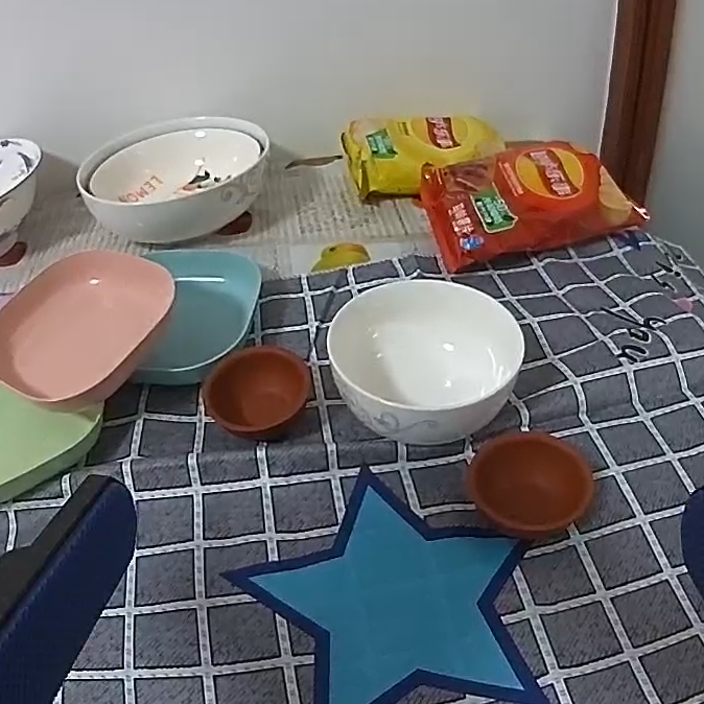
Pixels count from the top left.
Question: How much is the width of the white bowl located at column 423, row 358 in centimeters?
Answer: 12.0

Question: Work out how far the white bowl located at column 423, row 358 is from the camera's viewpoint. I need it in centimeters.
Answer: 44.1

